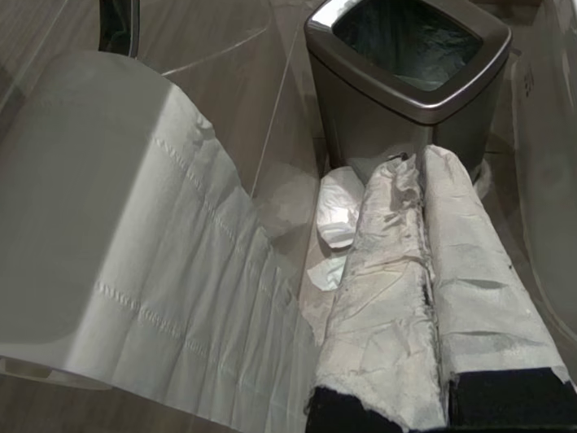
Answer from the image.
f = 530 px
> At what distance from the camera does the toilet paper roll @ (x=88, y=222) appear? Answer in a sentence.
The z-distance from the camera to the toilet paper roll @ (x=88, y=222) is 17.7 cm.
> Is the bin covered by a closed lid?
No, it's open.
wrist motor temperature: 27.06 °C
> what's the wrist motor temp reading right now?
The wrist motor temperature reads 27.06 °C.
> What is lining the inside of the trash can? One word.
Bag
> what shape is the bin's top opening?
Rounded square
